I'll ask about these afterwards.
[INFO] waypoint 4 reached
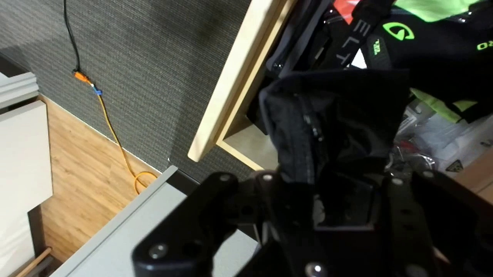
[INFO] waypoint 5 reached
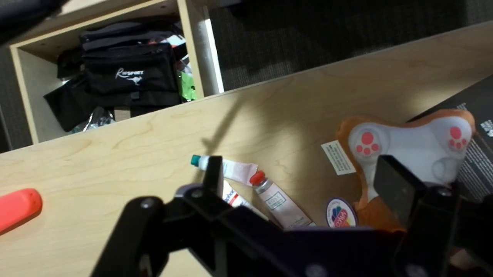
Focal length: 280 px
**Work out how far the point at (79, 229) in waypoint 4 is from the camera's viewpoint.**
2299 mm

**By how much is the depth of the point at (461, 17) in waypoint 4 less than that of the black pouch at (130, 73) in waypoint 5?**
204 mm

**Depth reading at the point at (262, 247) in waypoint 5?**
79 mm

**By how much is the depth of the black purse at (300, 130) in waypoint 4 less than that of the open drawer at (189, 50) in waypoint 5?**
324 mm

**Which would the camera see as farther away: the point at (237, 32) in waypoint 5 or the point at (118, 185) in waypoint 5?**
the point at (237, 32) in waypoint 5

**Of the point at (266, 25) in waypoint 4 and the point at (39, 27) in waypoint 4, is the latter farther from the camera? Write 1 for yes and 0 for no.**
1

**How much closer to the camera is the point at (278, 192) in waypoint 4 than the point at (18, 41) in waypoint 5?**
374 mm

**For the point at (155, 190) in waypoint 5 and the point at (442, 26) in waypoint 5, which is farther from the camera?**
the point at (442, 26) in waypoint 5

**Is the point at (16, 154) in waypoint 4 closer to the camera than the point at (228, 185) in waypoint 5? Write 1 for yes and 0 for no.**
0

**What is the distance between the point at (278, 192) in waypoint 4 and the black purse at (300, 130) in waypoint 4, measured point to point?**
26 mm

